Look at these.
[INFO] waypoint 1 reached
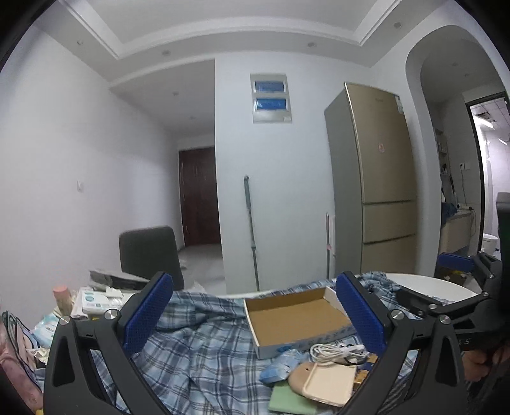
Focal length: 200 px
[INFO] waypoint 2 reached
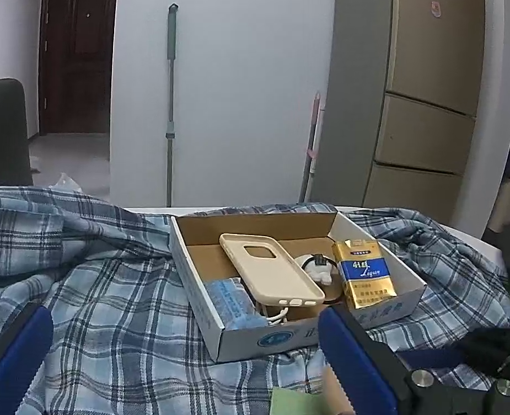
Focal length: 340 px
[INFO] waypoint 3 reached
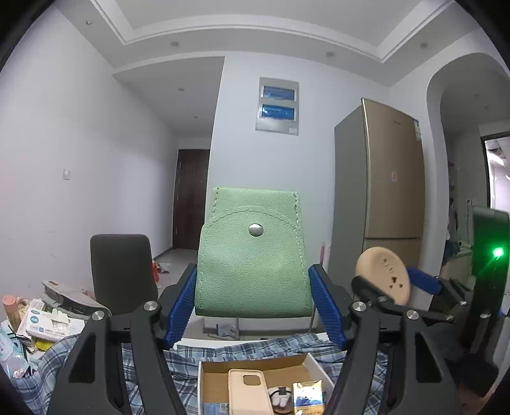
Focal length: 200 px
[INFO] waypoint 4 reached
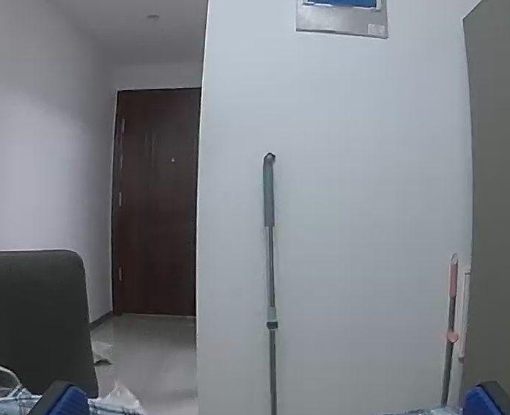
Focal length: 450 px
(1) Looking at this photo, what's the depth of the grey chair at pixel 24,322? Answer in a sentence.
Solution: In this image, the depth of the grey chair at pixel 24,322 is roughly 94.4 cm.
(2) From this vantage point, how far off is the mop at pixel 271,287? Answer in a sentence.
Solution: The mop at pixel 271,287 is at a depth of 145.7 cm.
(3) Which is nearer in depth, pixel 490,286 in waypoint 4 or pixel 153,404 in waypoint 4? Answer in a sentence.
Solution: For pixel 490,286 in waypoint 4 versus pixel 153,404 in waypoint 4, closer to the camera is pixel 490,286 in waypoint 4.
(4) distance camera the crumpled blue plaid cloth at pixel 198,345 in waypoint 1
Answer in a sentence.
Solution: The photo places the crumpled blue plaid cloth at pixel 198,345 in waypoint 1 at a depth of 33.6 cm.
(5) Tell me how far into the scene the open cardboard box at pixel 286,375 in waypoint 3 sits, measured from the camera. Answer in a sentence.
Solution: The open cardboard box at pixel 286,375 in waypoint 3 lies at roughly 31.4 cm from the camera.
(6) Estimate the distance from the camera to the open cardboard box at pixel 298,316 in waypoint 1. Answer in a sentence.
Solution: The camera is separated from the open cardboard box at pixel 298,316 in waypoint 1 by 43.5 cm.
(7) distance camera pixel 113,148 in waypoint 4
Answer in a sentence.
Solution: Looking through the camera, pixel 113,148 in waypoint 4 is about 423.7 cm away.
